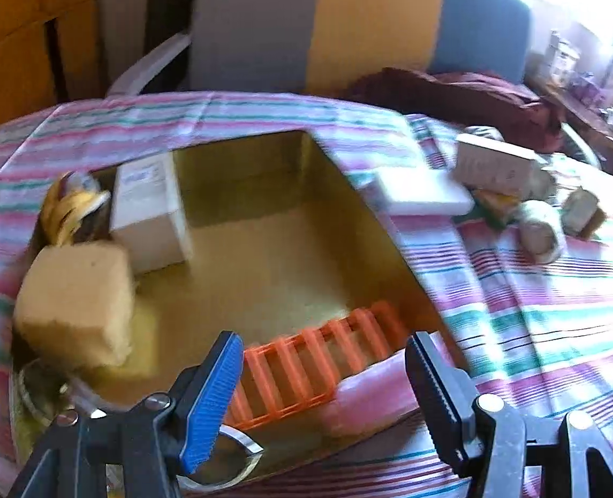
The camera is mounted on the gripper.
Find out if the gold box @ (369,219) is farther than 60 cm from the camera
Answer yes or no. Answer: No
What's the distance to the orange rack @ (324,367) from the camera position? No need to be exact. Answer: Roughly 18 cm from the viewpoint.
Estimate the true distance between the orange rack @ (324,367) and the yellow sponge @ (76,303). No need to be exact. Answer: They're about 16 cm apart.
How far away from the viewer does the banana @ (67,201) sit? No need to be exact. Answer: Close to 21 cm.
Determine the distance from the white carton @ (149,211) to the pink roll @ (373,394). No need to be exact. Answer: That's roughly 19 cm.
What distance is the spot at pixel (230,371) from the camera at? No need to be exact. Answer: Its depth is about 10 cm.
